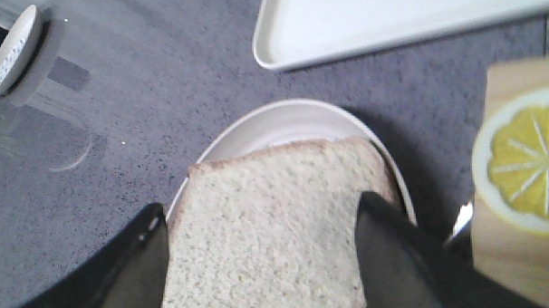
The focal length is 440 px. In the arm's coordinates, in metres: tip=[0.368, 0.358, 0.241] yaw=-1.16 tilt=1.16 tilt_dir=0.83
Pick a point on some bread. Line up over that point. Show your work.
Bread: at (267, 246)
Going straight down, the gripper lands at: (456, 304)
Gap right in the picture ≈ -0.060 m
Gap up in the picture ≈ 0.026 m
Picture right, in the arm's axes = (cos(yaw), sin(yaw)) = (cos(-1.16), sin(-1.16)) = (0.399, -0.917)
Picture up, in the arm's axes = (-sin(yaw), cos(yaw)) = (0.917, 0.399)
Move = gap right · picture right + gap up · picture up = -0.060 · (0.399, -0.917) + 0.026 · (0.917, 0.399) = (0.000, 0.065) m
New position = tip + move = (0.368, 0.358) + (0.000, 0.065) = (0.368, 0.423) m
Length of the move = √(0.000² + 0.065²) = 0.065 m
Lined up to begin with (within 0.02 m)? 0.065 ≥ 0.02, so no
